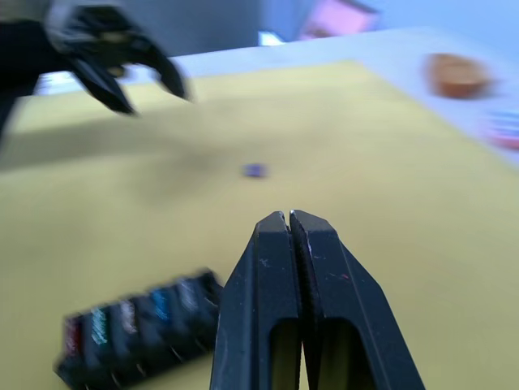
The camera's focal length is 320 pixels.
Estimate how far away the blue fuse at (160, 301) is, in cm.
20.7
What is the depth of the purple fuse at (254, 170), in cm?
33.5
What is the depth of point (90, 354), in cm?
17.0
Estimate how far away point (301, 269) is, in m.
0.074
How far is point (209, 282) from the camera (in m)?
0.203
